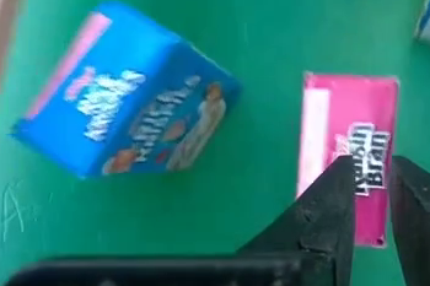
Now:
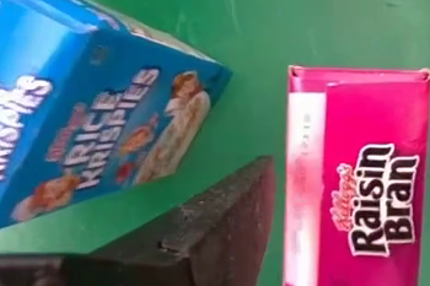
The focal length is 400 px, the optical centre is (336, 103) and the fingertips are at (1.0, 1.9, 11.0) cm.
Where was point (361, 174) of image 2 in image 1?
[351, 142]
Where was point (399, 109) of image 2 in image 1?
[377, 103]
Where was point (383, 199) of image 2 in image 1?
[365, 158]
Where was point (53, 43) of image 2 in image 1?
[148, 49]
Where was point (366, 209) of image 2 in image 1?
[354, 164]
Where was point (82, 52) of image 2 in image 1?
[168, 56]
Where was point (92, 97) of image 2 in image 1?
[160, 91]
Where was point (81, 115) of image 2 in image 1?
[151, 103]
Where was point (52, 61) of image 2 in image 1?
[148, 61]
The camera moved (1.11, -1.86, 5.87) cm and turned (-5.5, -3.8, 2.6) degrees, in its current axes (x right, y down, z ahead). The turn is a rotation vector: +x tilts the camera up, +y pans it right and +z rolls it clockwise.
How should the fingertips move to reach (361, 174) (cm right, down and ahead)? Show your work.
Same point in image 1: (351, 142)
Lens distortion: small
With the camera's turn undone = (351, 142) rotated by (5.5, 3.8, -2.6) degrees = (378, 102)
Shift in y = 102 - 174 = -72 px
Pixels from centre = 102 - 103 = -1 px
Depth = (focal length * move down - pixels from centre * move ahead) / shift = (400 * (-1.86) - (-1) * 5.87) / (-72) = (-744 - (-5.87)) / (-72) = -738.13 / (-72) = 10.3 cm
Right of the camera = (x - centre x) * depth / focal length = (361 - 336) * 10.3 / 400 = 0.6 cm
Down from the camera = (y - centre y) * depth / focal length = (174 - 103) * 10.3 / 400 = 1.8 cm
From the fingertips = (right, down, depth) - fingertips = (0.6, 1.8, 10.3) - (1.0, 1.9, 11.0) = (-0.4, -0.1, -0.7) cm
If I closed now, would that point be between the fingertips? yes
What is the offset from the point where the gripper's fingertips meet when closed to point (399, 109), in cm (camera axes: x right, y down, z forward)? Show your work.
Same point in image 1: (377, 103)
Lens distortion: small
With the camera's turn undone = (377, 103) rotated by (5.5, 3.8, -2.6) degrees = (403, 62)
Shift in y = 62 - 109 = -47 px
Pixels from centre = 62 - 103 = -41 px
Depth = (focal length * move down - pixels from centre * move ahead) / shift = (400 * (-1.86) - (-41) * 5.87) / (-47) = (-744 - (-240.67)) / (-47) = -503.33 / (-47) = 10.7 cm
Right of the camera = (x - centre x) * depth / focal length = (399 - 336) * 10.7 / 400 = 1.7 cm
Down from the camera = (y - centre y) * depth / focal length = (109 - 103) * 10.7 / 400 = 0.2 cm
From the fingertips = (right, down, depth) - fingertips = (1.7, 0.2, 10.7) - (1.0, 1.9, 11.0) = (0.7, -1.7, -0.3) cm
If I closed now, would that point be between the fingertips? maybe
